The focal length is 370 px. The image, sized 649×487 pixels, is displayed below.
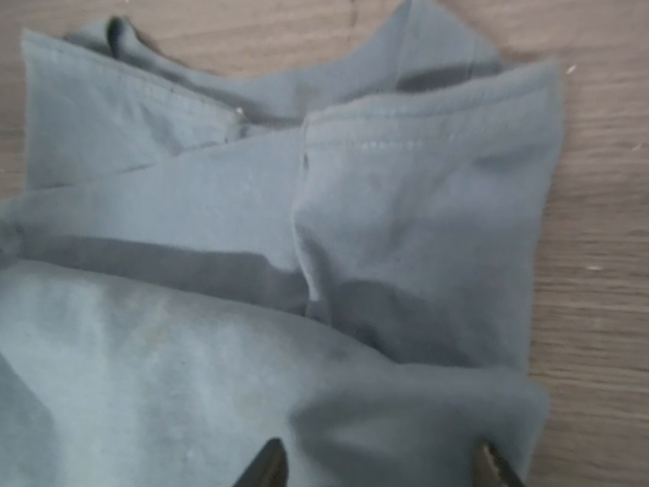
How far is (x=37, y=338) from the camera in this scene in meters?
0.150

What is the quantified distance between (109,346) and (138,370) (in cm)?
1.4

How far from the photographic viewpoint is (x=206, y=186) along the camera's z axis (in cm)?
15.7

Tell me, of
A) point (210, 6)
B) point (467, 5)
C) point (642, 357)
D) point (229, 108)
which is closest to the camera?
point (642, 357)

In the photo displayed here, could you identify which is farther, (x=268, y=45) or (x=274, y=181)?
(x=268, y=45)

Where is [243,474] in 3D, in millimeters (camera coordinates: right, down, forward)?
(-16, 46, 81)

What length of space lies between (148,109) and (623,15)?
0.190 m

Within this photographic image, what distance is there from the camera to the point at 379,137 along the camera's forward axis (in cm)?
11.7

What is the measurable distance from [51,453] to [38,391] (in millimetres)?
21

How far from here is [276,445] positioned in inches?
3.54

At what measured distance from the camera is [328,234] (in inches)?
4.76

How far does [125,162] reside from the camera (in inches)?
7.21

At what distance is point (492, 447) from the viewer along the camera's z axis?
0.082 metres

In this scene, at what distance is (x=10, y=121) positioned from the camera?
23.0 cm

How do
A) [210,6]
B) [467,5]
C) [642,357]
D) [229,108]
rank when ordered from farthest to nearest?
[210,6] > [229,108] > [467,5] > [642,357]

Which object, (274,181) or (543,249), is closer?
(543,249)

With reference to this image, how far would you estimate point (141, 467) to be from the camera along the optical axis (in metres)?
0.123

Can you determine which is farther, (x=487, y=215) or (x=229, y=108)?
(x=229, y=108)

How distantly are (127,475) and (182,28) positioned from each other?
0.572ft

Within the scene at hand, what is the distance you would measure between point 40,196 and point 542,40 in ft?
0.750

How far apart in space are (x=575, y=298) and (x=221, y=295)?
122 millimetres

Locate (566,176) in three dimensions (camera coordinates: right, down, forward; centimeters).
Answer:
(8.1, -2.1, 11.2)

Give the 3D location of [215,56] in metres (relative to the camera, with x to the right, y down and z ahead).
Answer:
(-0.047, -0.078, 0.178)
